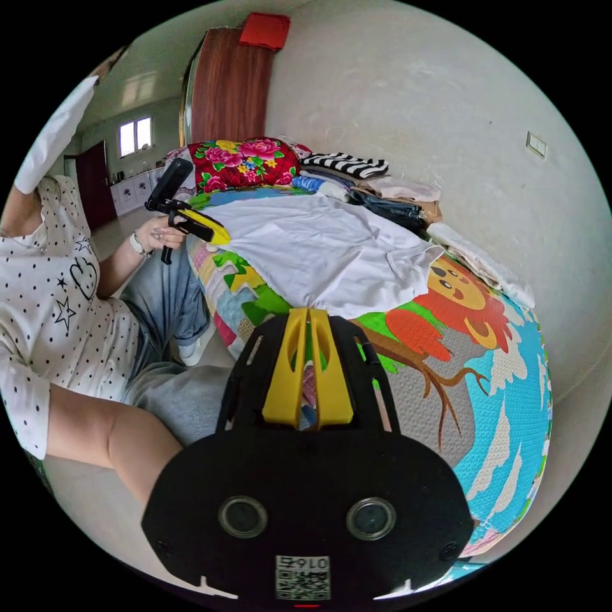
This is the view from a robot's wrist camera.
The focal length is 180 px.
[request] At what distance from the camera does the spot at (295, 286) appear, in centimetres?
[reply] about 30.9 cm
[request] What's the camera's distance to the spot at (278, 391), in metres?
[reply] about 0.067 m
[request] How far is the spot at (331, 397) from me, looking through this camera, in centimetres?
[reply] about 6.6 cm
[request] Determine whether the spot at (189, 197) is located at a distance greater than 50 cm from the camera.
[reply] yes
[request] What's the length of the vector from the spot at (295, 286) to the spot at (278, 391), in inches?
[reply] about 10.0 in
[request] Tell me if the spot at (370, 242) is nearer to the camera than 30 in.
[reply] yes
